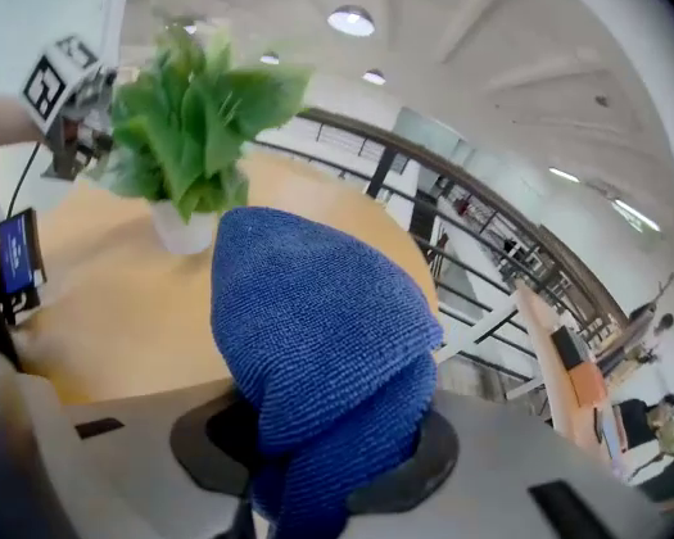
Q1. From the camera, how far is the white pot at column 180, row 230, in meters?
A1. About 0.205 m.

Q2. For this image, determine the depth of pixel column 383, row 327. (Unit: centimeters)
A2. About 6.6 cm.

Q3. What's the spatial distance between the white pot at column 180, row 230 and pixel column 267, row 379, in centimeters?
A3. About 25.0 cm.

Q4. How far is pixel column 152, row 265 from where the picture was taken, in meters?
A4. About 0.210 m.

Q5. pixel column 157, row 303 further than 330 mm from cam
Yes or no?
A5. No.

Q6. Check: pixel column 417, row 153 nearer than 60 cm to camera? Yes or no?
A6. No.

